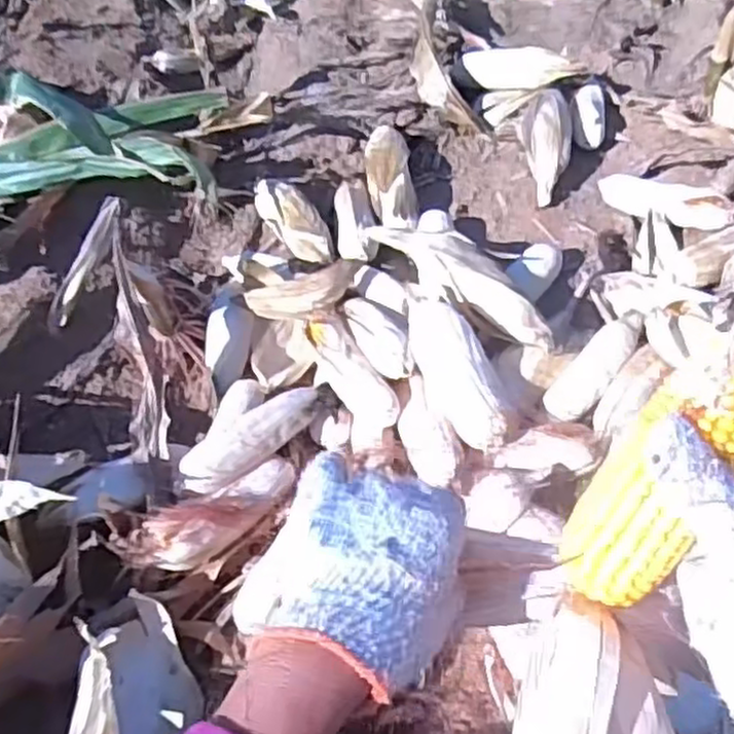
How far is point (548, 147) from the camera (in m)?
1.16
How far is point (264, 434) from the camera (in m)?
0.85
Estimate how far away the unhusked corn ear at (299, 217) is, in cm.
112.1
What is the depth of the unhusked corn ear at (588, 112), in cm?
125.4
